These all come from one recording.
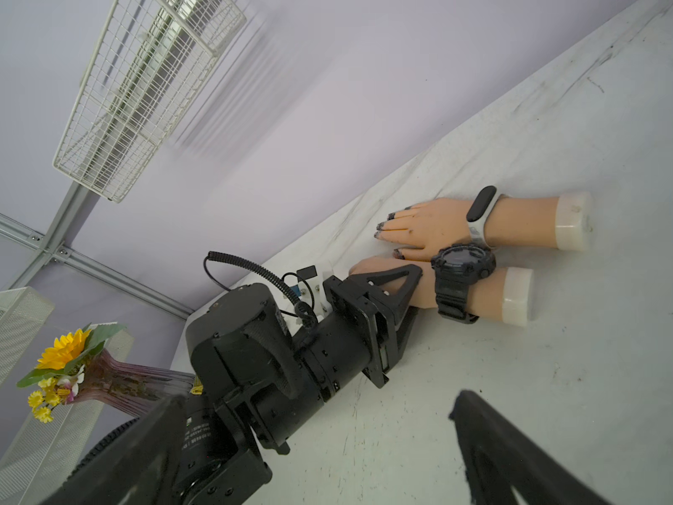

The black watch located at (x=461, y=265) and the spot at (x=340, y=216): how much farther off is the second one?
Approx. 307 mm.
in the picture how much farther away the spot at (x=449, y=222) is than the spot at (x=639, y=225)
Approx. 80 mm.
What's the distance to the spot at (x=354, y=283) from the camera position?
Approx. 272 mm.
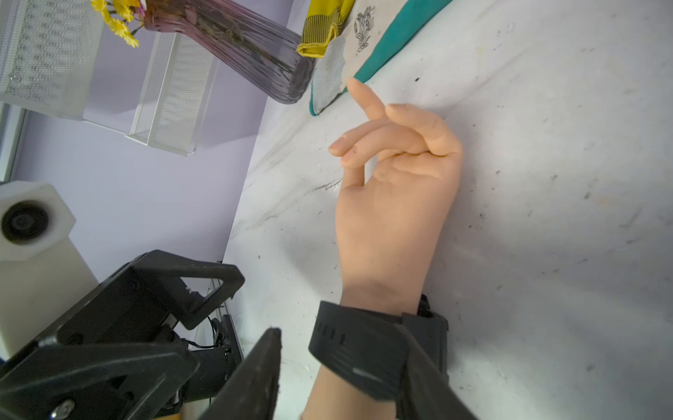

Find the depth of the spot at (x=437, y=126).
Approx. 132 mm.
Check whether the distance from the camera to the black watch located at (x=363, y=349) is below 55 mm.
No.
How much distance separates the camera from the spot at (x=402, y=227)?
Approx. 133 mm.
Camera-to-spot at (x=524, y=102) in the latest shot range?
Approx. 130 mm.
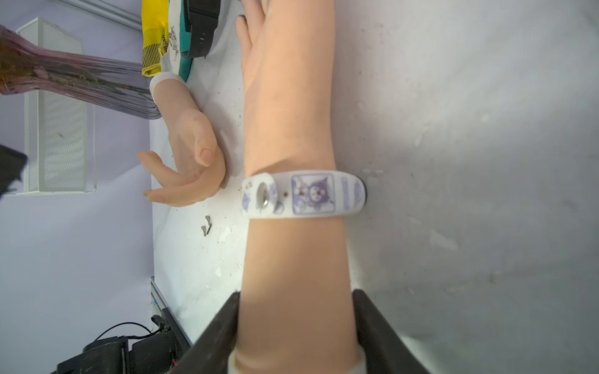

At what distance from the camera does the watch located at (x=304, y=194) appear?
Approx. 77 mm.
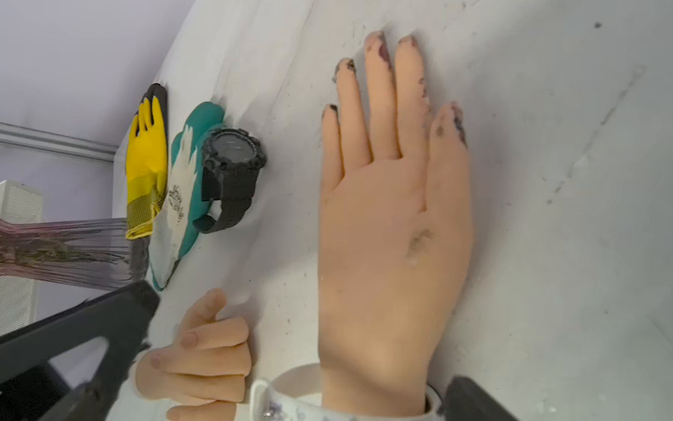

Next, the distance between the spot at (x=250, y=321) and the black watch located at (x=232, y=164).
Approx. 125 mm.
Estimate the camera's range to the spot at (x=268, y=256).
Approx. 309 mm.
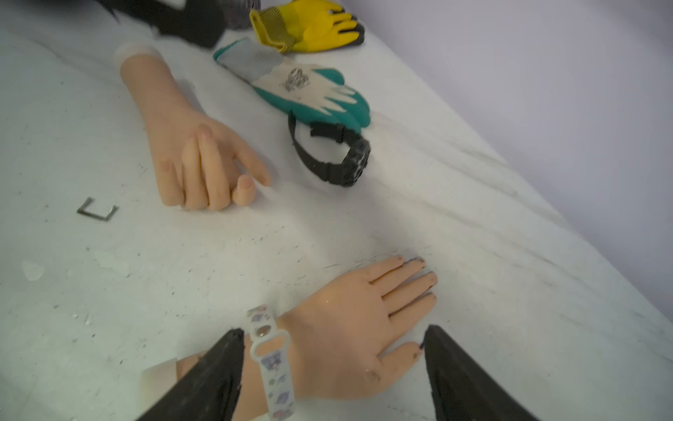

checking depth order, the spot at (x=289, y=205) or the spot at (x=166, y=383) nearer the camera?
The spot at (x=166, y=383).
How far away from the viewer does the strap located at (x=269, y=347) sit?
Approx. 128 mm.
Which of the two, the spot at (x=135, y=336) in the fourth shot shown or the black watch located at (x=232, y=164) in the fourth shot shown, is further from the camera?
The black watch located at (x=232, y=164) in the fourth shot shown.
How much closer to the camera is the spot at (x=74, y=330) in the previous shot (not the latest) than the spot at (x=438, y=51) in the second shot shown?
68 mm.
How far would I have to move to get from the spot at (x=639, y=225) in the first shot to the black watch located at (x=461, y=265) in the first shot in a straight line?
Approx. 148 mm.
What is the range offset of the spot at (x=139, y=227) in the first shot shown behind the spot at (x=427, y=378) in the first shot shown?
Approx. 347 mm.
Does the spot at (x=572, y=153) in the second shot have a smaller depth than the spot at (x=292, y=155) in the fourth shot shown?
Yes.
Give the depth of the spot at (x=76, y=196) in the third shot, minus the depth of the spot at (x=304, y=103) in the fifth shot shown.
222 mm.
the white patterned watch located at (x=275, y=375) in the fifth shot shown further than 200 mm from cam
No.
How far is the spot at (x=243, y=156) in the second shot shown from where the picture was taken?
Approx. 624 mm.
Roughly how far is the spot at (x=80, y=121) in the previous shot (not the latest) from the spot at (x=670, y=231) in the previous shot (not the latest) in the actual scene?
Approx. 857 mm.
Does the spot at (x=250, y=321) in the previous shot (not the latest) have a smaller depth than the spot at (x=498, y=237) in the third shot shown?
No.
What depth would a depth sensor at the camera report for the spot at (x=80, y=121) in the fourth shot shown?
Approx. 691 mm.
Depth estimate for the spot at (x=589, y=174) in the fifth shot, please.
Approx. 374 mm.
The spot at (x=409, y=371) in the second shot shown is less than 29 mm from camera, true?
No.
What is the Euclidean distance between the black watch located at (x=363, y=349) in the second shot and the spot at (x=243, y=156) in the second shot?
Approx. 609 mm.
